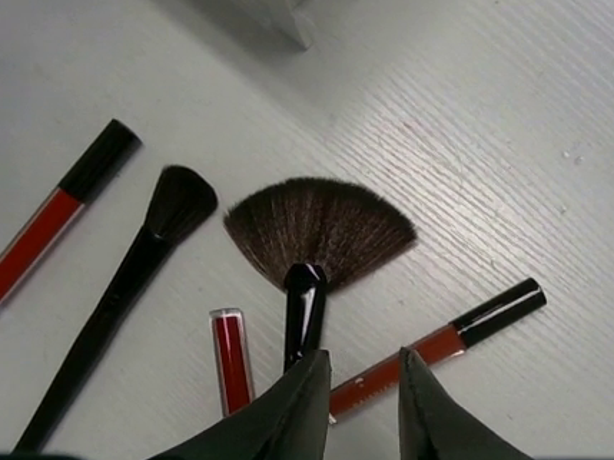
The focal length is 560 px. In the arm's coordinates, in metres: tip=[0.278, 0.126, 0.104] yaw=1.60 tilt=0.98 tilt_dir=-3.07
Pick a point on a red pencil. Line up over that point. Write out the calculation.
Red pencil: pixel (465, 327)
Where the gripper would land: (384, 359)
Offset right in the picture ≈ 0.033 m
Offset up in the picture ≈ 0.013 m
Picture right, in the arm's axes = (cos(yaw), sin(yaw)) = (cos(1.60), sin(1.60)) = (-0.029, 1.000)
Picture up, in the arm's axes = (-sin(yaw), cos(yaw)) = (-1.000, -0.029)
Move = offset right · picture right + offset up · picture up = 0.033 · (-0.029, 1.000) + 0.013 · (-1.000, -0.029) = (-0.014, 0.033) m
New position = tip + move = (0.278, 0.126) + (-0.014, 0.033) = (0.264, 0.159) m
Length of the move = √((-0.014)² + 0.033²) = 0.036 m
Lined up already (within 0.02 m)? 0.036 ≥ 0.02, so no
